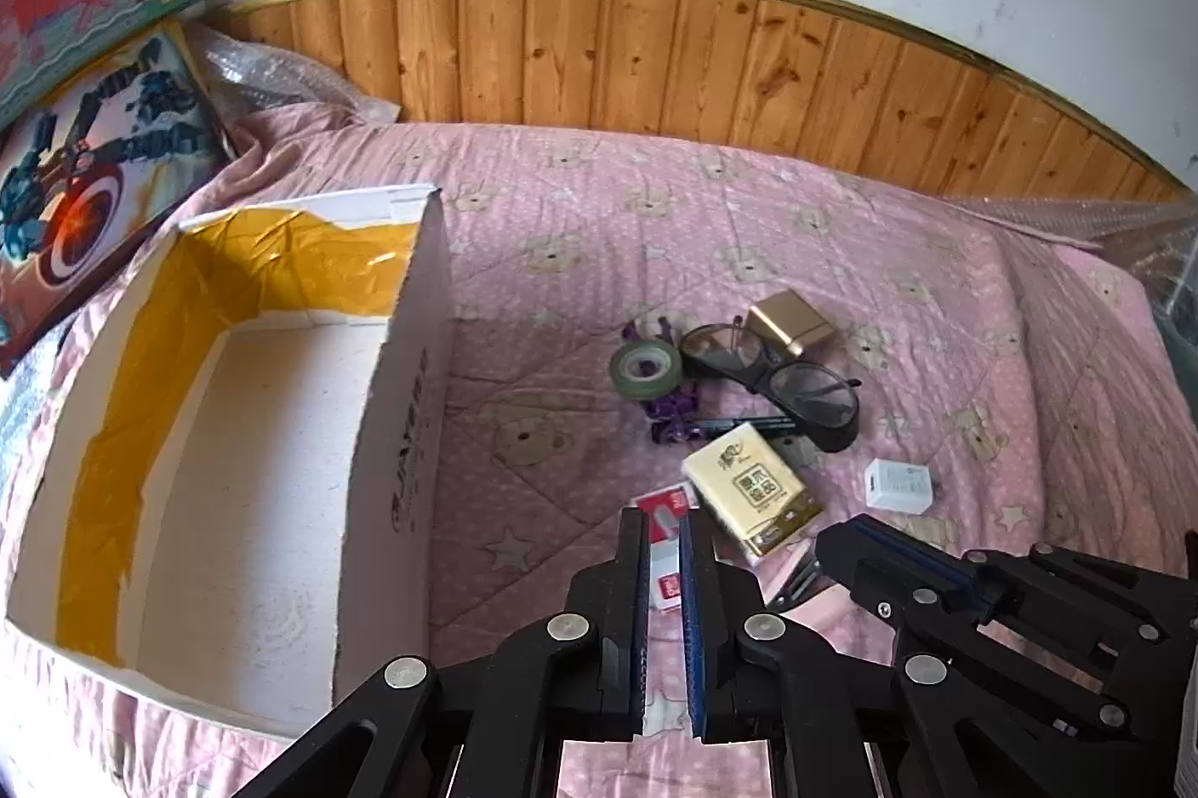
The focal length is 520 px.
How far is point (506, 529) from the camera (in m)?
0.291
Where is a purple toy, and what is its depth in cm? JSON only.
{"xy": [677, 411], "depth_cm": 33.5}
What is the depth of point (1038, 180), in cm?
52.1
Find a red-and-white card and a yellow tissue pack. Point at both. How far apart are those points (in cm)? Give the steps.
Red-and-white card: at (664, 504), depth ≈ 29.8 cm
Yellow tissue pack: at (750, 496), depth ≈ 29.4 cm
Gap in the image plane ≈ 5.0 cm
Depth gap = 29.8 − 29.4 = 0.4 cm
Straight-line distance = √(gap in the image plane² + depth gap²) = √(5.0² + 0.4²) = 5.0 cm
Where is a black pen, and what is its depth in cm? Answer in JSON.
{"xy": [750, 424], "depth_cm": 32.4}
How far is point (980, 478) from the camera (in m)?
0.329
